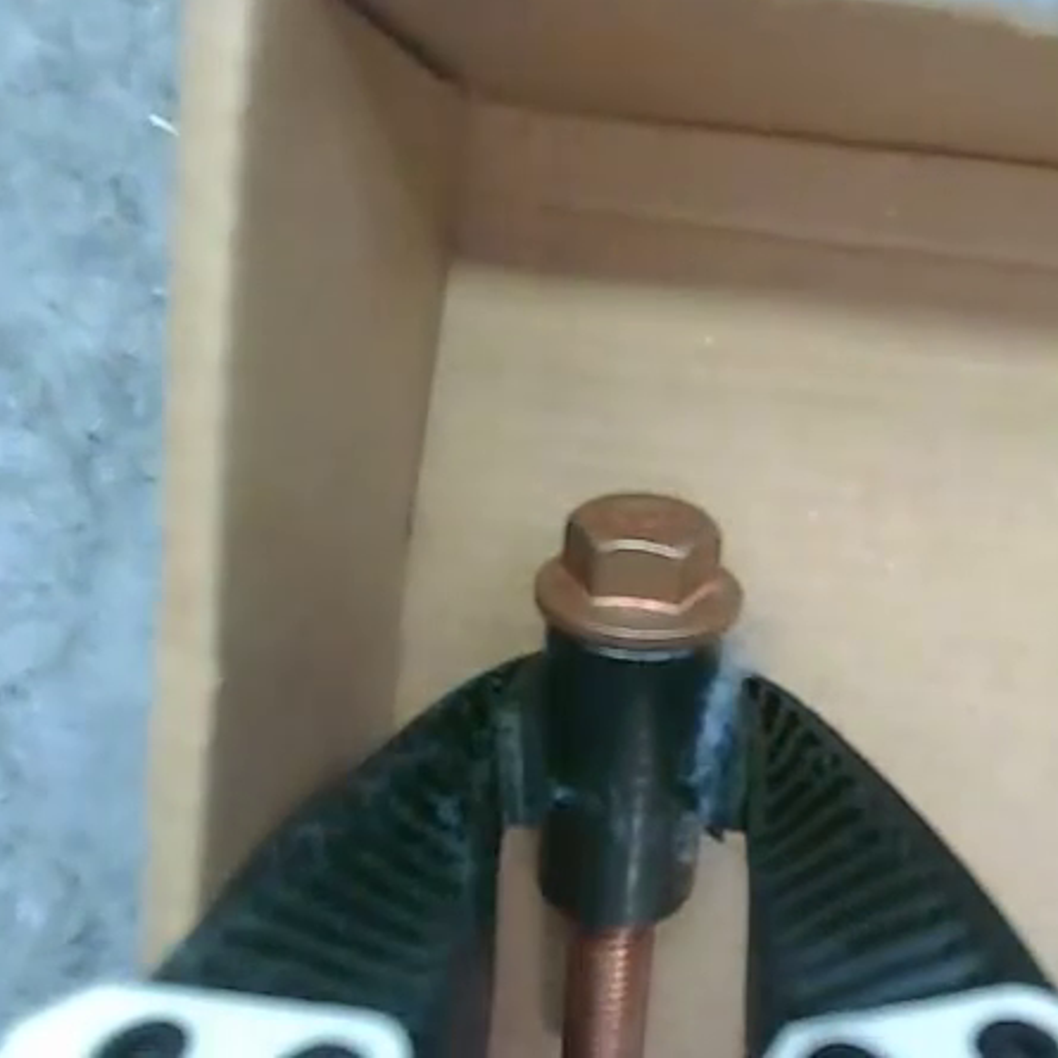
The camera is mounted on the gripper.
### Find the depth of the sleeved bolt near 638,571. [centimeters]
10.4 centimeters.

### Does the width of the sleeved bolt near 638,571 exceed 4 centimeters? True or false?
False.

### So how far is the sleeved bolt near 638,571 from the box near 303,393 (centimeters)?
3.5 centimeters.

